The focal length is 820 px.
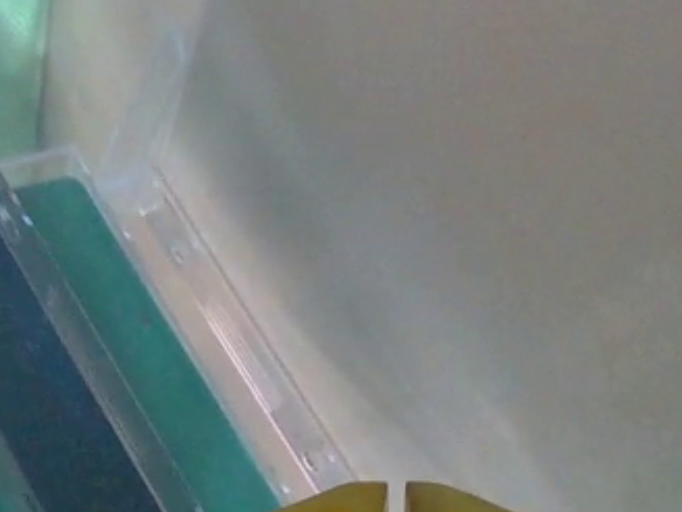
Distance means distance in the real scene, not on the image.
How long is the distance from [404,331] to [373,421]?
3.1 cm

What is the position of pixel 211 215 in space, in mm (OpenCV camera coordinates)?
(-29, -9, 187)

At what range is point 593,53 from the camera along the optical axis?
0.295 feet

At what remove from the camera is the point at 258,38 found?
142 mm

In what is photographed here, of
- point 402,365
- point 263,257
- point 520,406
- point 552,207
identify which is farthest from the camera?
point 263,257

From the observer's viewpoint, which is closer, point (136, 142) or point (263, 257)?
point (263, 257)

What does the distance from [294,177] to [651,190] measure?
0.075 m

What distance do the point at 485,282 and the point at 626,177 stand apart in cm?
3.3

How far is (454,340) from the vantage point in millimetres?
134

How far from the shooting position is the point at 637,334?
10.2 centimetres

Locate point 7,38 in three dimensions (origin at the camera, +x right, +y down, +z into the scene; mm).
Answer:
(-86, -56, 213)

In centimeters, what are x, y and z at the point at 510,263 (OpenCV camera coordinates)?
(2.4, 0.1, 11.6)

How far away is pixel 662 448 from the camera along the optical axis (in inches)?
4.21

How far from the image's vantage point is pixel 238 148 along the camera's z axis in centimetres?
16.4

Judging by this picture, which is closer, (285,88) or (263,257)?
(285,88)

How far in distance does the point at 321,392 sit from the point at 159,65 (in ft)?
0.259

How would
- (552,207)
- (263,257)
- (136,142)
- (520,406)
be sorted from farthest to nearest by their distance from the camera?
(136,142), (263,257), (520,406), (552,207)

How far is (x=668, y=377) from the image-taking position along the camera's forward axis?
0.332 ft

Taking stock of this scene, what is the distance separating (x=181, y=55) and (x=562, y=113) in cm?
9.5

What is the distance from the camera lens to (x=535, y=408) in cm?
12.4

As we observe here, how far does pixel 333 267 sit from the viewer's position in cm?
15.4

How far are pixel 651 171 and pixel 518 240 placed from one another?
0.082ft

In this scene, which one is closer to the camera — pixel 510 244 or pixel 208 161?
pixel 510 244
